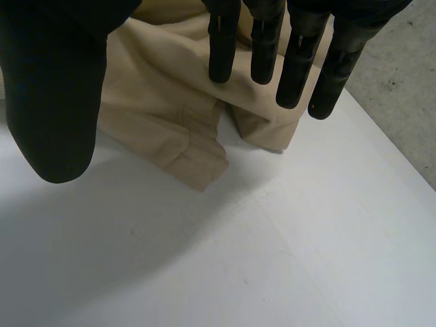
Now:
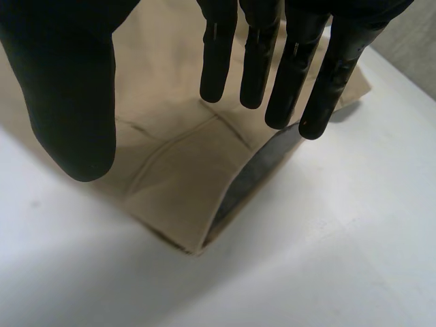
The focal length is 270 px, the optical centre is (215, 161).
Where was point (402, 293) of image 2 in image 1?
[304, 257]
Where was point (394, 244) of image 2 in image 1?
[301, 214]
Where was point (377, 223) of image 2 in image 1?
[287, 196]
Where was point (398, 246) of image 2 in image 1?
[304, 216]
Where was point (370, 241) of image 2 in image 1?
[280, 212]
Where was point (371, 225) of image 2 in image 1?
[283, 198]
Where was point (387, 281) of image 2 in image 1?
[292, 247]
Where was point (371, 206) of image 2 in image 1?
[284, 180]
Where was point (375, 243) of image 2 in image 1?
[284, 214]
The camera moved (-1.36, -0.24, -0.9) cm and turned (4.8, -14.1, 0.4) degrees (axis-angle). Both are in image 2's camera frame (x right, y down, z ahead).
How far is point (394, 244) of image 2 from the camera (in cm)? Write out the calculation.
In image 1: (301, 214)
Lens distortion: small
Without the rotation = (301, 214) rotated by (-4.8, 14.1, -0.4) degrees = (386, 245)
Disparity in x = 386 − 394 = -8 px, too small to triangulate
Estimated depth ≈ 21.1 cm
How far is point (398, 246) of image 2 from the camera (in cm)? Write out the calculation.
In image 1: (304, 216)
Lens distortion: small
Without the rotation = (304, 216) rotated by (-4.8, 14.1, -0.4) degrees = (390, 248)
Disparity in x = 390 − 398 = -8 px, too small to triangulate
Estimated depth ≈ 21.1 cm
